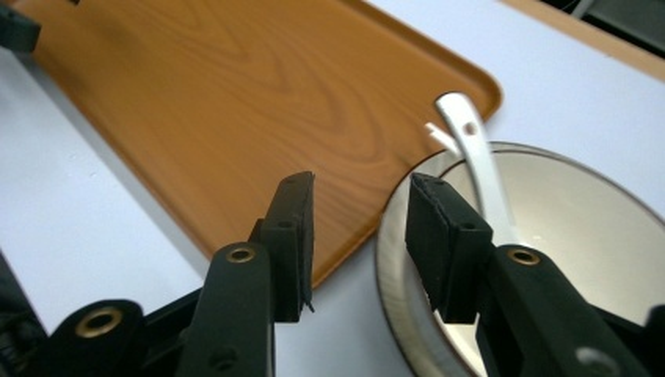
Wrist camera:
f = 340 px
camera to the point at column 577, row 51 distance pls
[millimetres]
Around 342 mm.
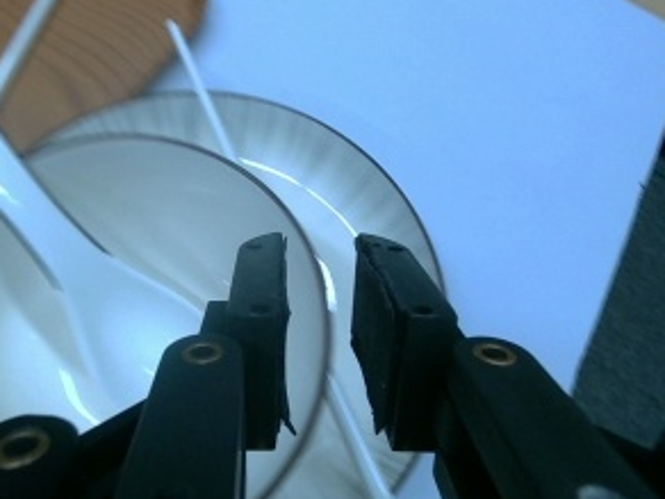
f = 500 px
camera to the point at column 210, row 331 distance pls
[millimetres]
Around 80 mm.
